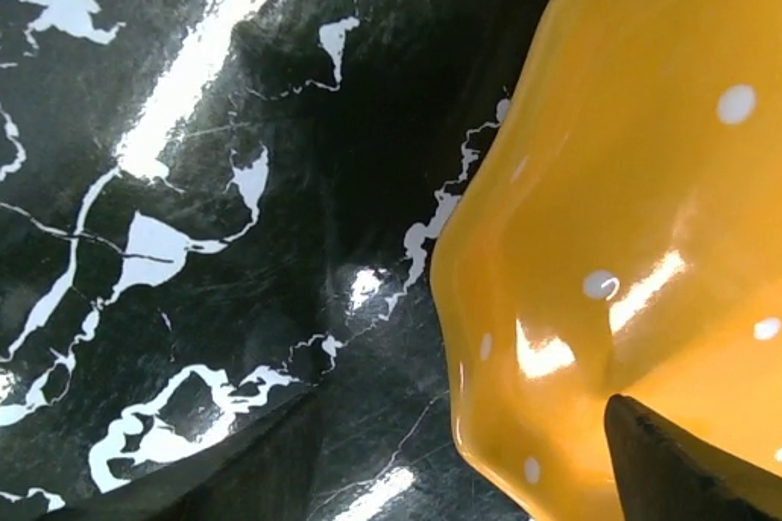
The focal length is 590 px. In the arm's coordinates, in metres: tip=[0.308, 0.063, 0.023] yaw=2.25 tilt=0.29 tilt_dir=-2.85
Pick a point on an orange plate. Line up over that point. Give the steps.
Orange plate: pixel (705, 227)
Going straight down, the gripper lands at: (468, 409)
Gap right in the picture ≈ 0.051 m
Gap up in the picture ≈ 0.047 m
Picture right, in the arm's axes = (cos(yaw), sin(yaw)) = (cos(2.25), sin(2.25)) = (-0.628, 0.778)
Picture up, in the arm's axes = (-sin(yaw), cos(yaw)) = (-0.778, -0.628)
Move = gap right · picture right + gap up · picture up = 0.051 · (-0.628, 0.778) + 0.047 · (-0.778, -0.628) = (-0.069, 0.010) m
Target = tip + move = (0.308, 0.063) + (-0.069, 0.010) = (0.239, 0.073) m
Distance to move = √((-0.069)² + 0.010²) = 0.070 m
Lined up before the move (within 0.02 m)? 0.070 ≥ 0.02, so no
